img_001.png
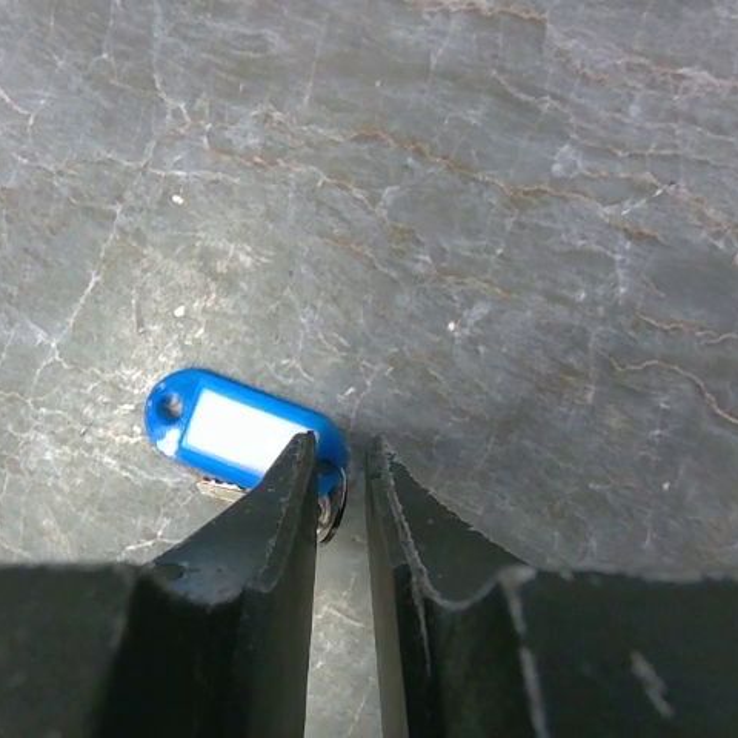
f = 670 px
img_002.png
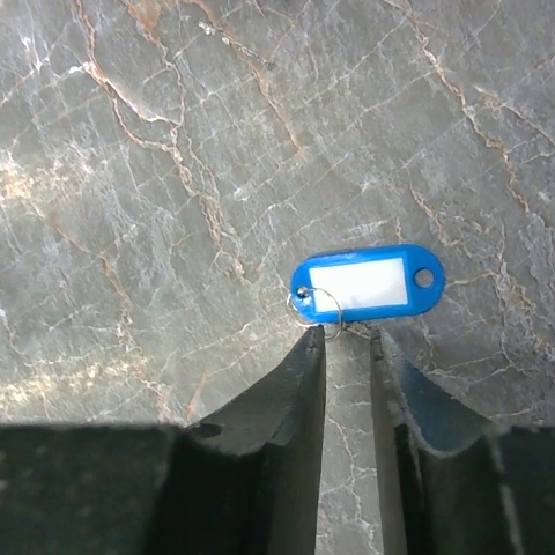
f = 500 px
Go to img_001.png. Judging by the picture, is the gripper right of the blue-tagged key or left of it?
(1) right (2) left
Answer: (1)
